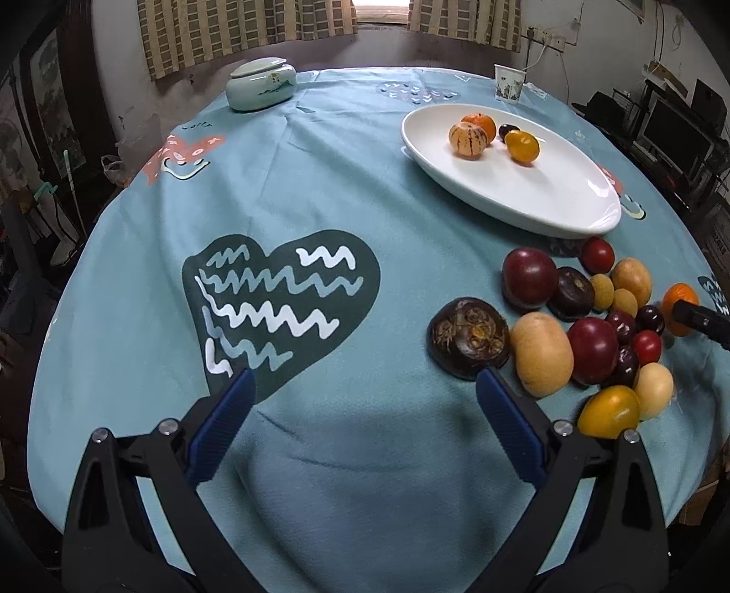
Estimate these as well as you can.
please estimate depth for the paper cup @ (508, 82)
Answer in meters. 0.408 meters.
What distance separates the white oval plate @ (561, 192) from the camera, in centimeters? 24.1 centimeters.
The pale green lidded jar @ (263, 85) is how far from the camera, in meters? Approximately 0.363 meters.
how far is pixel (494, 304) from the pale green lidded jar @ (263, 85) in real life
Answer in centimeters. Estimated: 48.4 centimeters.
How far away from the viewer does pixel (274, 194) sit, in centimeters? Somewhere near 23.6 centimeters.
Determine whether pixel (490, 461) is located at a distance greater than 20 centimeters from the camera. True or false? false
